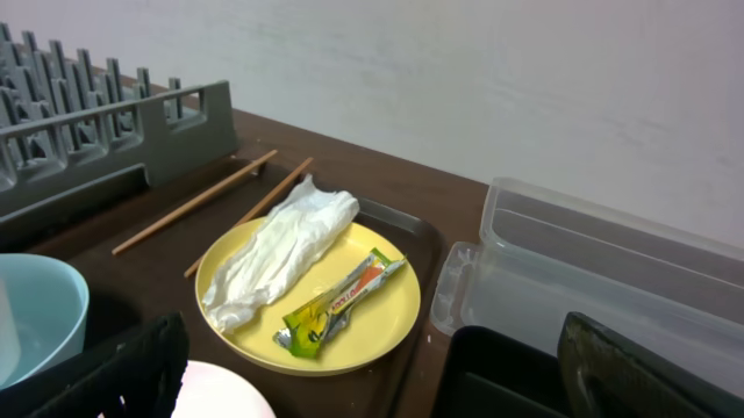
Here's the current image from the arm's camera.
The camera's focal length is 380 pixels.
Operator: If the camera turned away from the dark-brown serving tray at (141, 288) by mistake, from which edge of the view would the dark-brown serving tray at (141, 288) leave, left or right?
Robot: left
Operator: Suppose the planner flips the frame vertically. Which side, left or right, holds the dark-brown serving tray at (141, 288)?
Robot: left
Operator: Pulling the light-blue bowl at (44, 285) toward the side edge of the photo it's closest to: left or right?
Robot: left
